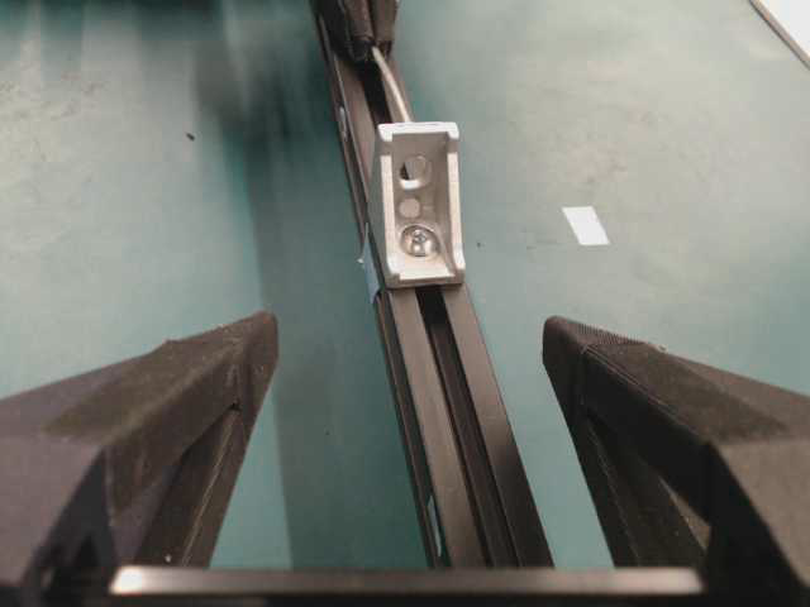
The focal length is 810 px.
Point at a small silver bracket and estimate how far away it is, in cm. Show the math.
Pixel: (414, 214)
Opposite edges: (412, 123), (418, 285)
Apparent size = √((418 - 412)² + (285 - 123)²) = 162 px
Physical size ≈ 3.7 cm
Depth = focal length · physical size / apparent size = 810 · 3.7 / 162 = 18.5 cm
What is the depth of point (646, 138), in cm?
30.2
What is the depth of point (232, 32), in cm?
32.0
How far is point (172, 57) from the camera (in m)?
0.305
